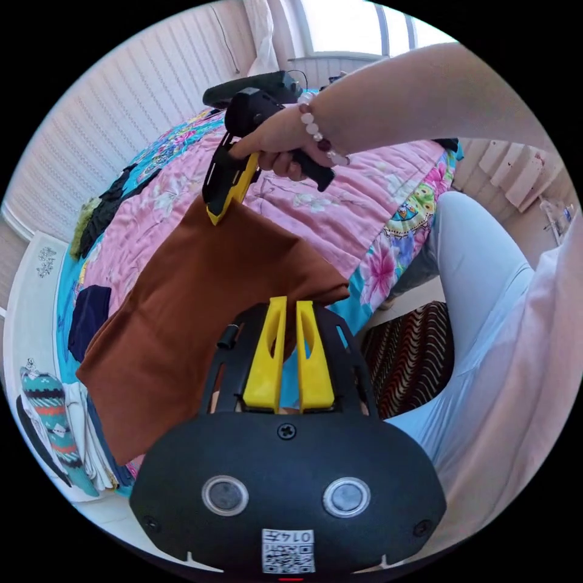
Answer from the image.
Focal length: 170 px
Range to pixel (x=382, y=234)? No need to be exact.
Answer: 27 cm
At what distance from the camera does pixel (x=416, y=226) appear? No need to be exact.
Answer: 30 cm
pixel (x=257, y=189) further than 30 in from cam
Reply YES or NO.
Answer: NO
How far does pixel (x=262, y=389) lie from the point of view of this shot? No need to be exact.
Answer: 6 cm
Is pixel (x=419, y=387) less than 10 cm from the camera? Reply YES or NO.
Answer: NO
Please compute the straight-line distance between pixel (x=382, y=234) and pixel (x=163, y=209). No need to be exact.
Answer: 55 cm
